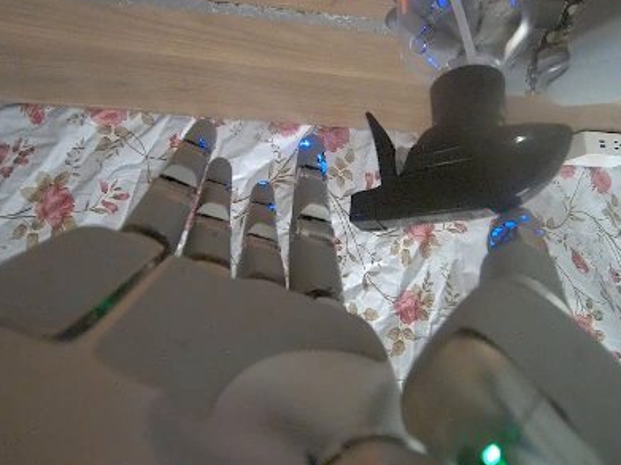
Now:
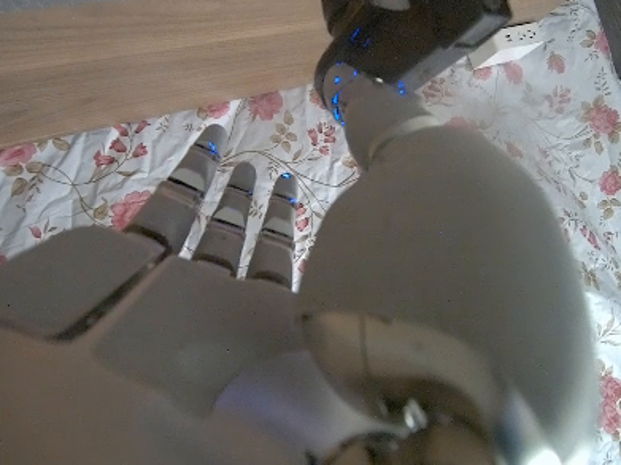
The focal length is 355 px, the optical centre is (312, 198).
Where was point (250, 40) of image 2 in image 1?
[332, 76]
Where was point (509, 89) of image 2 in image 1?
[590, 196]
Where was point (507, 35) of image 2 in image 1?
[601, 140]
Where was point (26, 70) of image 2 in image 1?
[137, 52]
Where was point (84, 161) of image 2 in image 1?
[161, 139]
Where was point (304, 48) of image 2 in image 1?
[379, 96]
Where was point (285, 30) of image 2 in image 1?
[367, 76]
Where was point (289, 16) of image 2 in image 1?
[373, 65]
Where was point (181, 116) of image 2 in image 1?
[254, 125]
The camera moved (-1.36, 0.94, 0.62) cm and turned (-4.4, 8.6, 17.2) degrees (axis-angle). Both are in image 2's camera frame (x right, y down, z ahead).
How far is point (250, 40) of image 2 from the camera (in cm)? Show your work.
In image 1: (332, 76)
Lens distortion: small, but non-square pixels can throw off triangulation
Depth by eye ≈ 45.5 cm
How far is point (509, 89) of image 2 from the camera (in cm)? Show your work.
In image 1: (590, 196)
Lens distortion: small, but non-square pixels can throw off triangulation
Depth by eye ≈ 79.5 cm
